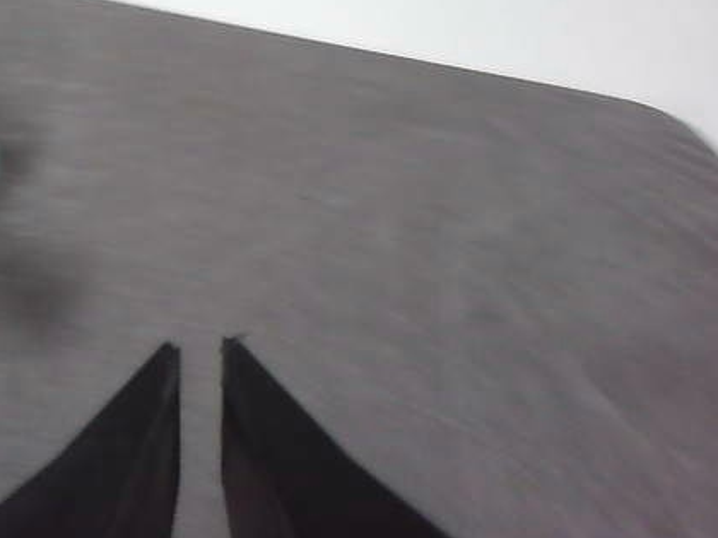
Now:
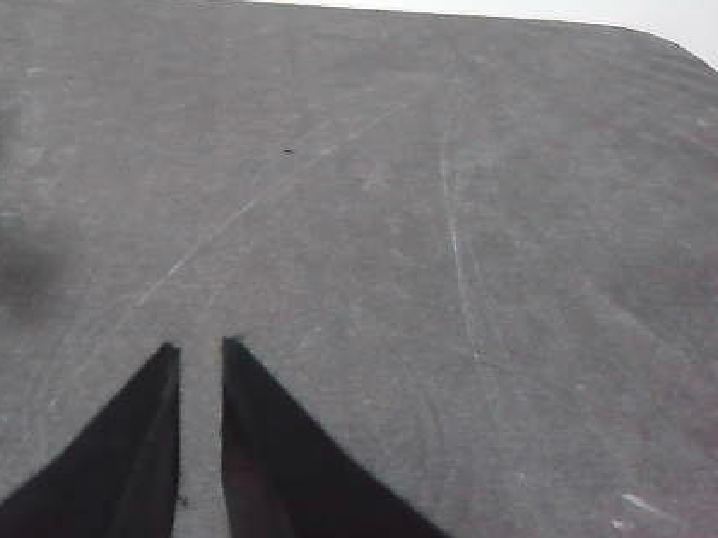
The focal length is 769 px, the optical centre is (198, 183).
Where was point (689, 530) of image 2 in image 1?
out of view
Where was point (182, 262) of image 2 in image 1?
[191, 300]
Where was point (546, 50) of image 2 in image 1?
[567, 119]
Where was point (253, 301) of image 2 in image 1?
[254, 347]
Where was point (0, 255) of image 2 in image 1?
[23, 274]
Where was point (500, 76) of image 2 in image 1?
[518, 141]
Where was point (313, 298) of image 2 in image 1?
[310, 350]
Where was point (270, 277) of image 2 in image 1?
[273, 325]
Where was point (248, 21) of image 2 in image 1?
[281, 57]
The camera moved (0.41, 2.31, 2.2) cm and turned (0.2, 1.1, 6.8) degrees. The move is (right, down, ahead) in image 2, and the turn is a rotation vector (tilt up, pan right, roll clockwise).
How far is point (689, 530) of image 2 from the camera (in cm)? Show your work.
Same point in image 1: out of view, so can't triangulate
Depth ~ 25.2 cm
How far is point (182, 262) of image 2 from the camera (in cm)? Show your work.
Same point in image 1: (191, 300)
Lens distortion: small
Corrected for the turn = (191, 300) rotated by (-0.2, -1.1, -6.8) degrees = (190, 304)
Disparity in y = 304 - 262 = 42 px
Pixels from centre = 304 - 183 = 121 px
Depth = (focal length * move down - pixels from centre * move ahead) / disparity = (769 * 2.31 - 121 * 2.2) / 42 = (1776.39 - 266.2) / 42 = 1510.19 / 42 = 36.0 cm
